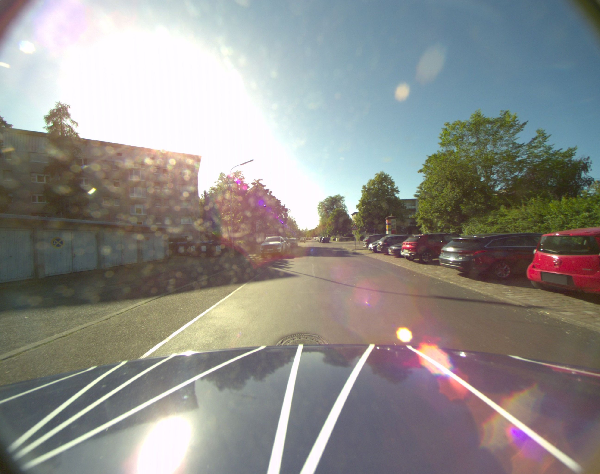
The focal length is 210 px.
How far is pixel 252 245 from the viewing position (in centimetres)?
2598

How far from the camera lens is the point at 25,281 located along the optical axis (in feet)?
30.4

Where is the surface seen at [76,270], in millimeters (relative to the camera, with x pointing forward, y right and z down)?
(11326, -12048, 1663)

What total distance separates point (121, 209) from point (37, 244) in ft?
89.1

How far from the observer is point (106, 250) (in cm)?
1295

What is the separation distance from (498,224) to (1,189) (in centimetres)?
3741

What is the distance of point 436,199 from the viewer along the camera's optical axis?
1778 centimetres

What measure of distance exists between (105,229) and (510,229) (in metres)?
24.1

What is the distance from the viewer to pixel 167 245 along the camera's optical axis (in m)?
18.2

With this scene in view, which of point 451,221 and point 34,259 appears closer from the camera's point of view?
point 34,259

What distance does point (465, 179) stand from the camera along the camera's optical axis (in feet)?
50.9

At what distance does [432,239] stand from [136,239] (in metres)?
19.1

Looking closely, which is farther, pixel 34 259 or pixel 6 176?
pixel 6 176

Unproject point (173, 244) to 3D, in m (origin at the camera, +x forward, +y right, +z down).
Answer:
(21.55, -13.12, 0.58)

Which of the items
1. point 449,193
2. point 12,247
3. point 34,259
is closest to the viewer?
point 12,247

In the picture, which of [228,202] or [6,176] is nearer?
[228,202]

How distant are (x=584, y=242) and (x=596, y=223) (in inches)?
278

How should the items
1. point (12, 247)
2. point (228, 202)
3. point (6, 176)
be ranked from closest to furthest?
point (12, 247)
point (228, 202)
point (6, 176)

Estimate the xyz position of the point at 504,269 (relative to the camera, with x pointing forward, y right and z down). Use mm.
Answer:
(6564, 6335, 944)

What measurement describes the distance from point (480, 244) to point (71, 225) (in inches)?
705

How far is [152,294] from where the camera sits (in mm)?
7052

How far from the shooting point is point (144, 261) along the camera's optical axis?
15.8 m

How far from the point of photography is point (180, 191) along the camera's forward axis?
35.6m
